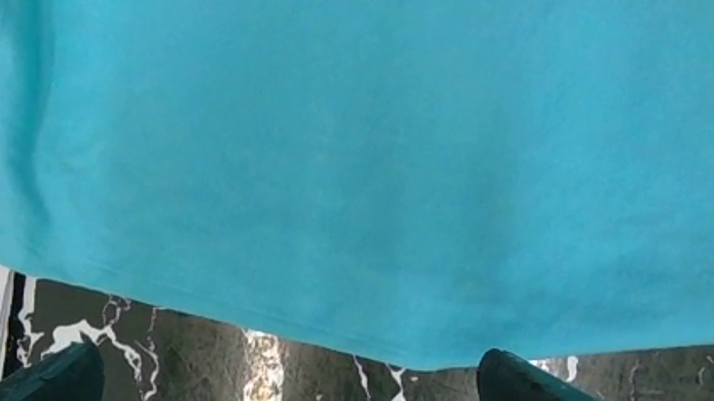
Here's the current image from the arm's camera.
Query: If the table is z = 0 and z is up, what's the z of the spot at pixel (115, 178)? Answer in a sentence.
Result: It's 0.0 centimeters up.
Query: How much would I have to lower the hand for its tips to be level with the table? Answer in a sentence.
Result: I'd estimate 11.9 centimeters.
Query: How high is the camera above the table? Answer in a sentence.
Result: The camera is at 26.1 centimeters.
